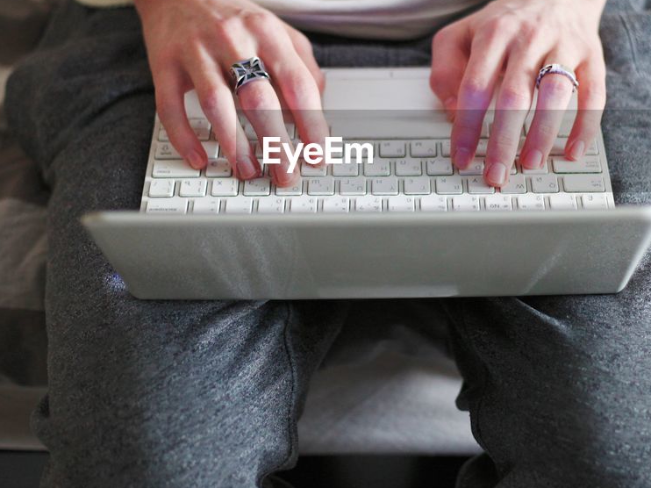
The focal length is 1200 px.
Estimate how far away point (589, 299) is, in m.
0.676
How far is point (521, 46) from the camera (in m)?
0.703
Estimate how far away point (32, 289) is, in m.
0.778
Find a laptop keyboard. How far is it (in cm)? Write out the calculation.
Location: (373, 183)
Endpoints: (144, 183), (609, 183)
Apparent size = 609 - 144 = 465 px
Physical size: about 26.2 cm
Depth = focal length * physical size / apparent size = 1200 * 26.2 / 465 = 67.6 cm
